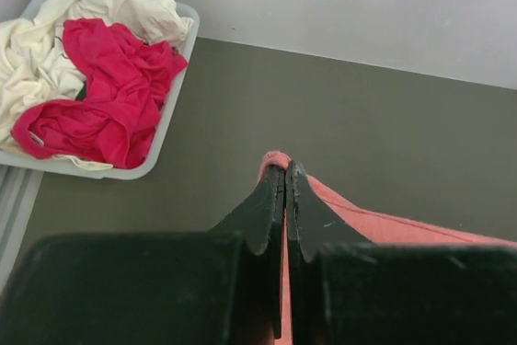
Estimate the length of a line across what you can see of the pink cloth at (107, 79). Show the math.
Actual span ≈ 20.1 cm
Endpoints: (73, 155), (129, 30)
Apparent span = sqrt((129 - 73)^2 + (155 - 30)^2) = 137 px
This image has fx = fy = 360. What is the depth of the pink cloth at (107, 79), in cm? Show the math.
Depth = focal length * actual span / apparent span = 360 * 20.1 / 137 = 52.8 cm
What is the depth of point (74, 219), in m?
0.536
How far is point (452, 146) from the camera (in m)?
0.803
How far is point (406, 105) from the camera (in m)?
0.828
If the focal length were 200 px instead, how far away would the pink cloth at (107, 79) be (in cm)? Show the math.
Depth = focal length * actual span / apparent span = 200 * 20.1 / 137 = 29.3 cm
